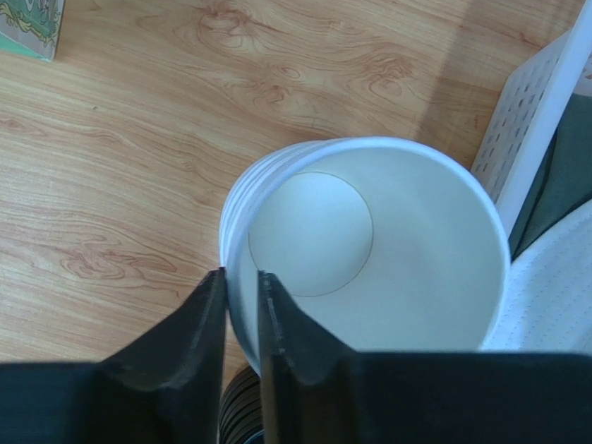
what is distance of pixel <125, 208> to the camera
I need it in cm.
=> 31.2 centimetres
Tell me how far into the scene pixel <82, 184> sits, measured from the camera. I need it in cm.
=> 30.3 centimetres
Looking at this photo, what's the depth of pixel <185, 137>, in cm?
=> 31.3 centimetres
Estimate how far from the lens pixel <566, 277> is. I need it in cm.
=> 26.5 centimetres
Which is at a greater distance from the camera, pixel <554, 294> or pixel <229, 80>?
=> Pixel <229, 80>
